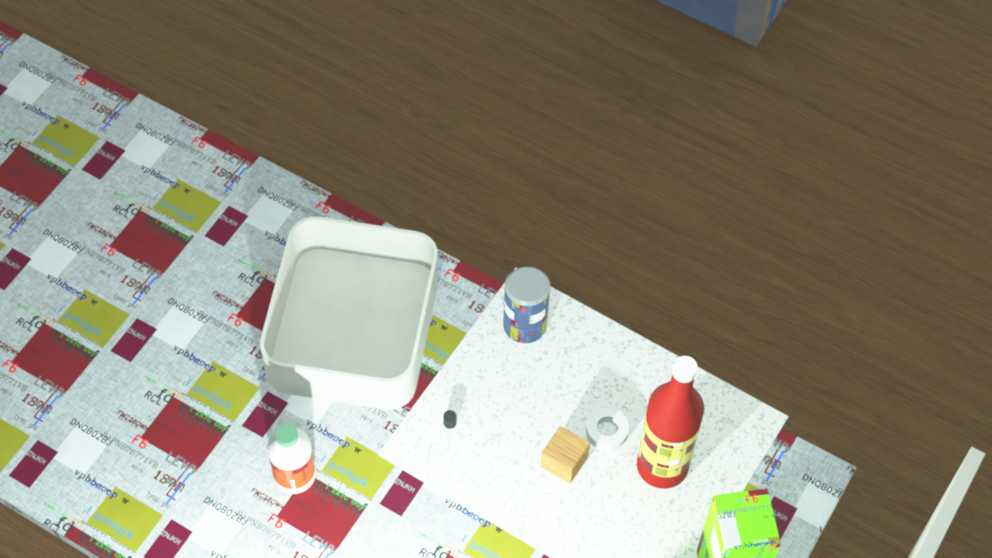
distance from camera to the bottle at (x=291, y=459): 2.4 m.
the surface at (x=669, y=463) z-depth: 2.5 m.
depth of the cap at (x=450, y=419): 2.6 m.
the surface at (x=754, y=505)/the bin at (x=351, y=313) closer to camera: The surface at (x=754, y=505).
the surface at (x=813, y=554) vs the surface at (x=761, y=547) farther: The surface at (x=813, y=554).
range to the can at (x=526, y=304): 2.5 m.
